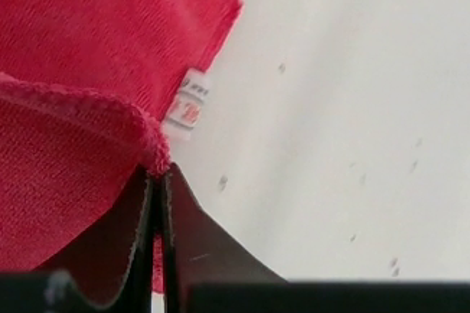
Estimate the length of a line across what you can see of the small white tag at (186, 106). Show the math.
Physical size ≈ 2.9 cm
Edges: (172, 138), (202, 72)
Apparent size = √((202 − 172)² + (138 − 72)²) = 72 px
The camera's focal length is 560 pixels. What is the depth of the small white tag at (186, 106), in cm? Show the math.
Distance = focal length × physical size / apparent size = 560 × 2.9 / 72 = 22.6 cm
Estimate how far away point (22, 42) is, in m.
0.194
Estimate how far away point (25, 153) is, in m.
0.178
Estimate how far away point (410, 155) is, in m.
0.284
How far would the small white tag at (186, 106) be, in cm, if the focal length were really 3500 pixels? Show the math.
Distance = focal length × physical size / apparent size = 3500 × 2.9 / 72 = 141.0 cm
